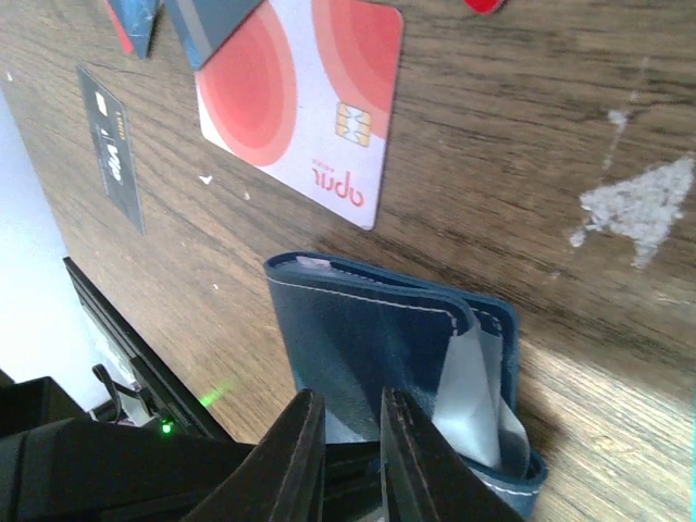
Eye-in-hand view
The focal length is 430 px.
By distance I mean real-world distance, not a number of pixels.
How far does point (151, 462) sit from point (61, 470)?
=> 0.6 in.
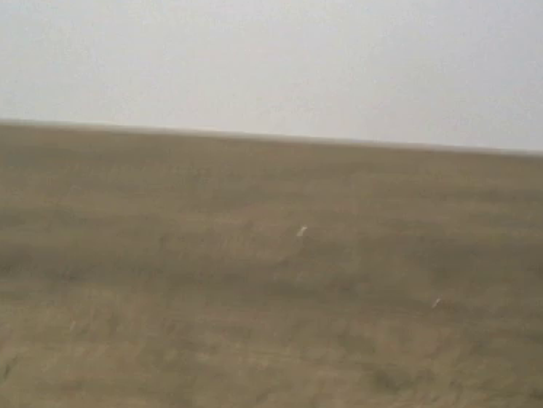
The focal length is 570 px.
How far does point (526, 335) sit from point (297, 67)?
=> 11.7 in.
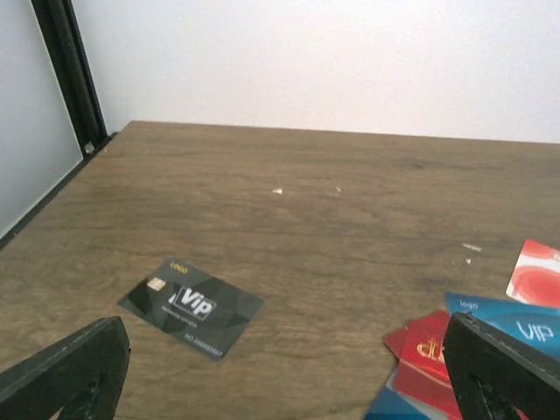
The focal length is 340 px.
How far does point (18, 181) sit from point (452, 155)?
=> 20.0 in.
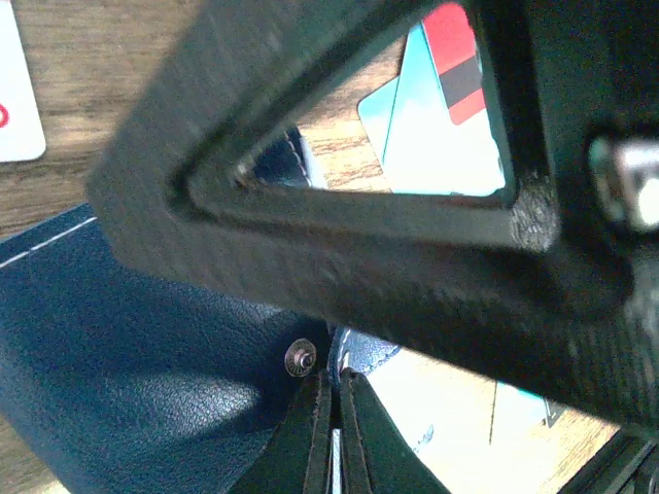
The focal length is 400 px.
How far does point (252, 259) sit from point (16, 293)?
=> 1.8 in.
